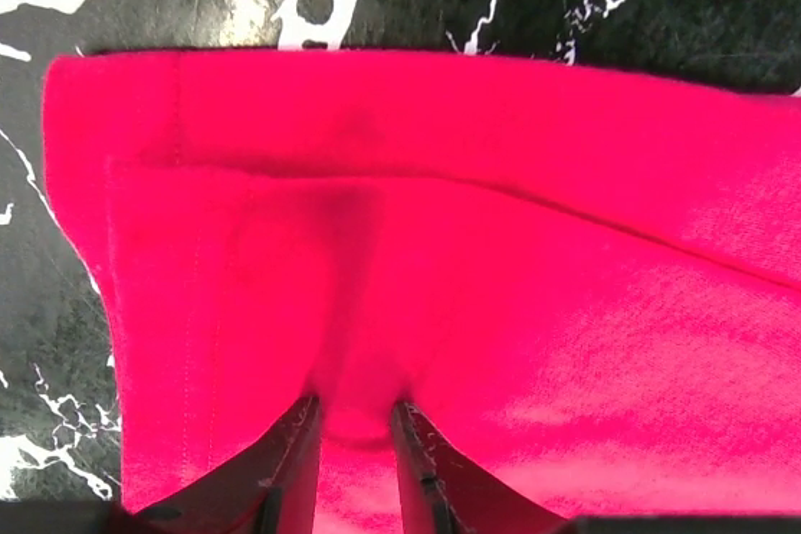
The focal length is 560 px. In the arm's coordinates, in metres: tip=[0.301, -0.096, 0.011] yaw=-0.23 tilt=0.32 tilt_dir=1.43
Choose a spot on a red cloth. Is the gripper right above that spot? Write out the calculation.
Red cloth: pixel (571, 256)
Where the gripper would land: (357, 417)
Error right in the image ~ 0.047 m
Error up in the image ~ 0.048 m
Image right, in the arm's axes = (cos(yaw), sin(yaw)) = (cos(-0.23), sin(-0.23)) = (0.974, -0.228)
Image up, in the arm's axes = (-sin(yaw), cos(yaw)) = (0.228, 0.974)
Move = error right * image right + error up * image up = 0.047 * (0.974, -0.228) + 0.048 * (0.228, 0.974) = (0.057, 0.036) m
Goal = tip + move = (0.301, -0.096) + (0.057, 0.036) = (0.358, -0.060) m
Distance to move = sqrt(0.057**2 + 0.036**2) = 0.067 m
Lined up (within 0.02 m)? 0.067 >= 0.02, so no
